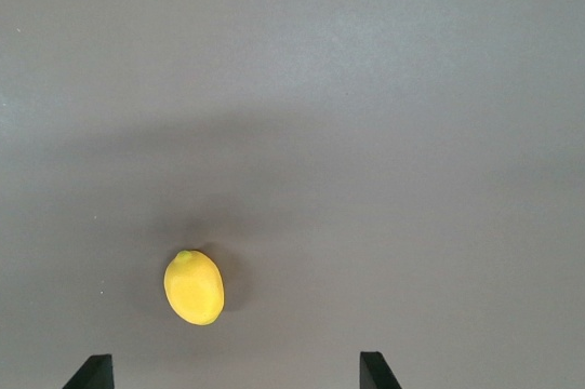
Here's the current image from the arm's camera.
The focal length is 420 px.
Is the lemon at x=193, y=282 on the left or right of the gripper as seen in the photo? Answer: Left.
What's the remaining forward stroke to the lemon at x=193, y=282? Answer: 11.1 inches.
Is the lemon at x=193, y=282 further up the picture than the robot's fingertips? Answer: Yes.
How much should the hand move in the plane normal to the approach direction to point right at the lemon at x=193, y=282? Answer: Left 2.5 inches, down 2.1 inches.
